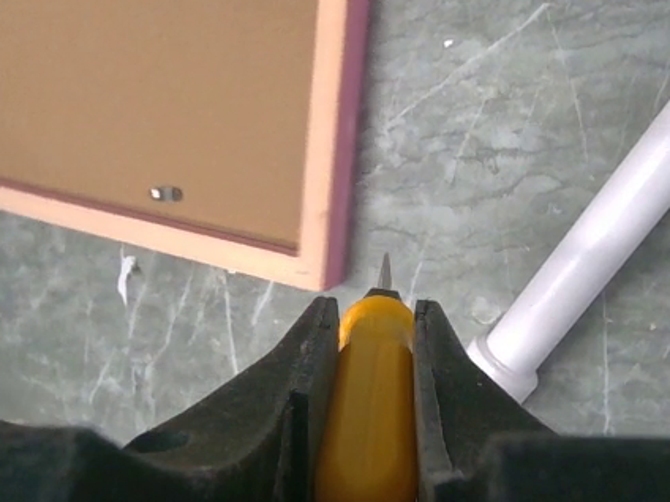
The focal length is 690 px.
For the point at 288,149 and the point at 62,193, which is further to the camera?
the point at 62,193

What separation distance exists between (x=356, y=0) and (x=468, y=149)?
3.40 inches

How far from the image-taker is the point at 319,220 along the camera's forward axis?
333mm

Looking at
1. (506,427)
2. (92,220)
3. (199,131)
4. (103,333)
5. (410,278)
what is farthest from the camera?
(103,333)

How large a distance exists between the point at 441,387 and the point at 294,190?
27.0cm

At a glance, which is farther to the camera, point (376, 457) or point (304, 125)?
point (304, 125)

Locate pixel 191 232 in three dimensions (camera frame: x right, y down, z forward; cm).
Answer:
(-7.6, -1.0, 38.1)

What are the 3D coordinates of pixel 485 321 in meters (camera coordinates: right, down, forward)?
(0.071, 0.033, 0.318)

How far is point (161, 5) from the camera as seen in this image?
0.371 meters

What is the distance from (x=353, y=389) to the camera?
0.368 feet

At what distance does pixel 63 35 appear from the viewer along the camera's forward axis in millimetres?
412

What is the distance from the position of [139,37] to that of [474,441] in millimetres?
359

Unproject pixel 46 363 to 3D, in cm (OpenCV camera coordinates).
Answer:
(-19.3, 7.6, 48.8)

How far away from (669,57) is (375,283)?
16.9 centimetres

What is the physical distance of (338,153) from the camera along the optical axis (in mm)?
329

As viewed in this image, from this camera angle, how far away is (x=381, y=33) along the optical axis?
12.52 inches

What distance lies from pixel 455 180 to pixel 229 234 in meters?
0.134

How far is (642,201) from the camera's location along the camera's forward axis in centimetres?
24.9

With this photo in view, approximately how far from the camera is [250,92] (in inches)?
14.02

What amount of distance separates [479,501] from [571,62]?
274mm

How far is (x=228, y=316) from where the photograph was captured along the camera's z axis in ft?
1.304

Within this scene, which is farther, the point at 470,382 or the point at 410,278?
the point at 410,278

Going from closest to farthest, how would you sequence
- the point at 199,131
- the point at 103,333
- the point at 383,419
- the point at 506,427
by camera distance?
the point at 506,427
the point at 383,419
the point at 199,131
the point at 103,333
